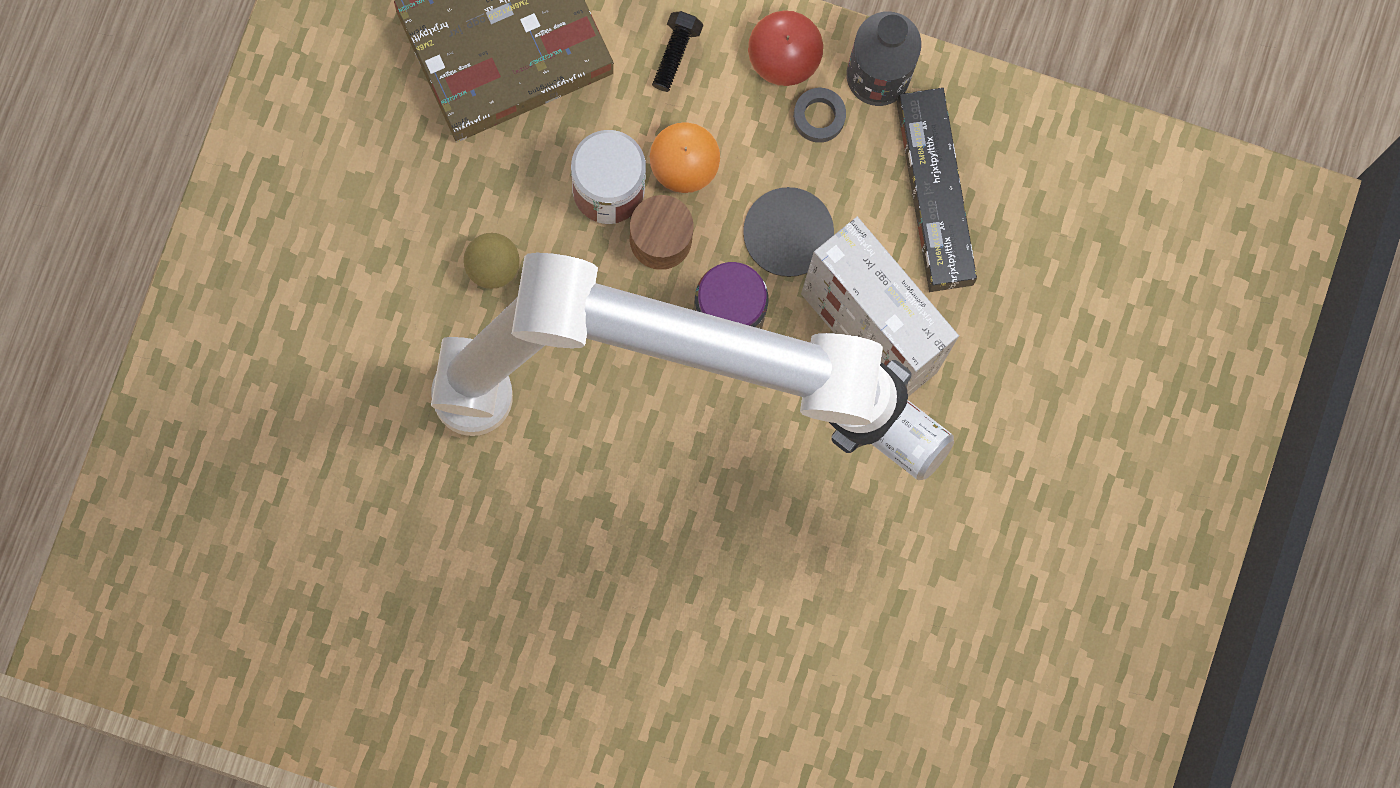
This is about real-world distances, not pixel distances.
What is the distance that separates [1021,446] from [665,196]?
441mm

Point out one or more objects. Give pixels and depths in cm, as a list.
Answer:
- bottle (883, 58): 325.8 cm
- cylinder (661, 232): 330.3 cm

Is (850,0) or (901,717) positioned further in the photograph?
(850,0)

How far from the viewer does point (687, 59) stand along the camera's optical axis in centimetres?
339.8

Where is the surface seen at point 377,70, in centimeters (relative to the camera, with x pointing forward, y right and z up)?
(338.8, -33.2, 33.3)

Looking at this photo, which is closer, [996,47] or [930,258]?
[930,258]

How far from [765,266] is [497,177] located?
0.949 feet

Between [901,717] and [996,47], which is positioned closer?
[901,717]

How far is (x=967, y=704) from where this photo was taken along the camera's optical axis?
3.30 meters

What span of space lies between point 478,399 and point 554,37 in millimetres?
407

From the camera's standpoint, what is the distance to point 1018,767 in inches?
129.63

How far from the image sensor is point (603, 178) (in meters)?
3.26

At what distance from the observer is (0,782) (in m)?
3.93

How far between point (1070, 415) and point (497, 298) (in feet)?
1.95

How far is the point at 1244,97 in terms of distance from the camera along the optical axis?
410.4cm

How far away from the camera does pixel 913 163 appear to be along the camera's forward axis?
10.984 feet

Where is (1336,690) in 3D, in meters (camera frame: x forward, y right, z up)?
(3.990, 0.771, -0.359)

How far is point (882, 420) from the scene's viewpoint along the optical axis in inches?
114.52
